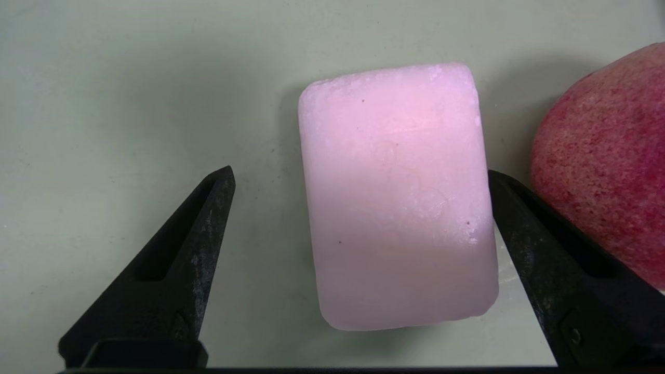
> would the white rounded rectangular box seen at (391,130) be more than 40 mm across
yes
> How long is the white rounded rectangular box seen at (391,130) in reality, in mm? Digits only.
83
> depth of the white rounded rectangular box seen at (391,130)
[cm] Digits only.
10.7
